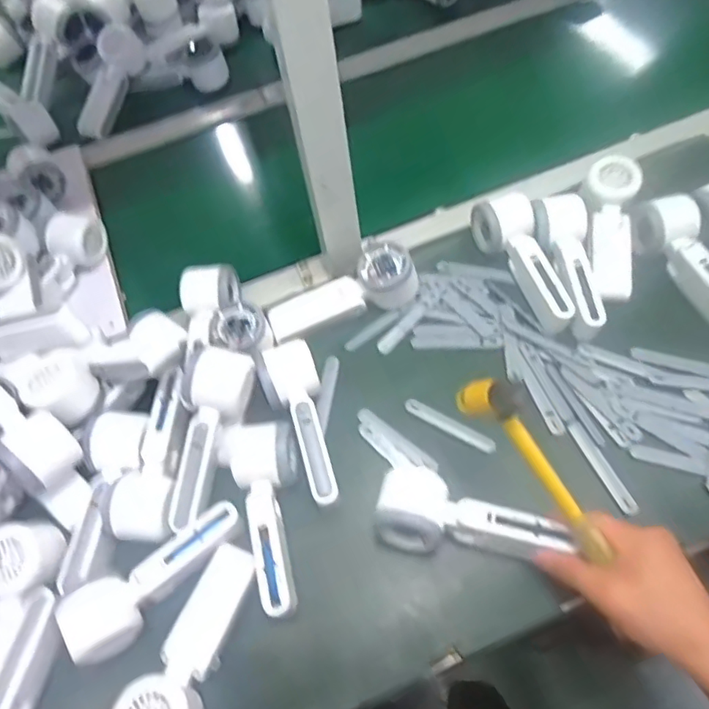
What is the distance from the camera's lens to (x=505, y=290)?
63.5 centimetres

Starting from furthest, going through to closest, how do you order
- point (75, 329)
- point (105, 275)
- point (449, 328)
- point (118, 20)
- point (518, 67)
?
point (518, 67) > point (118, 20) > point (105, 275) > point (449, 328) > point (75, 329)

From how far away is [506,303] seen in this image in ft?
2.049

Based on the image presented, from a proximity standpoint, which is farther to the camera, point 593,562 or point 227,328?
point 227,328

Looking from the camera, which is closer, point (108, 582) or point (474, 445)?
point (108, 582)

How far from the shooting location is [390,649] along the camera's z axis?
46.5cm

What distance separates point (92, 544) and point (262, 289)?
33.2cm

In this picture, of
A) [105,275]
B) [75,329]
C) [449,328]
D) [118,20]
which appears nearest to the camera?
[75,329]

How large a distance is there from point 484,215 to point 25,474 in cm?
51.3

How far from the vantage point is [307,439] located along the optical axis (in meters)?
0.530

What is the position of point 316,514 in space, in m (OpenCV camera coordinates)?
(-0.034, 0.145, 0.521)

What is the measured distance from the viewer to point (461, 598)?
1.594 feet

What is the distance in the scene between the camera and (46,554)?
0.492 meters

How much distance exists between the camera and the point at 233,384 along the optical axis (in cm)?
52.6

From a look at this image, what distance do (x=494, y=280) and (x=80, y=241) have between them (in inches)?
18.56

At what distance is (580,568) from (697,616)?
79 millimetres

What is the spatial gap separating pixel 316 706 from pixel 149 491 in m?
0.231

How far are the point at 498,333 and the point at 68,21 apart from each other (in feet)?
2.535

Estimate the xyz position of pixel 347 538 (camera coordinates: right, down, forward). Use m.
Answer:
(-0.006, 0.162, 0.506)

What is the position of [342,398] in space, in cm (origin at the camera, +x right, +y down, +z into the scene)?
(-1.3, 4.5, 59.7)

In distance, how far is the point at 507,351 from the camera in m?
0.595

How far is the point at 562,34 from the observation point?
120.7 centimetres

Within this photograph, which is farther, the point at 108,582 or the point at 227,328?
the point at 227,328
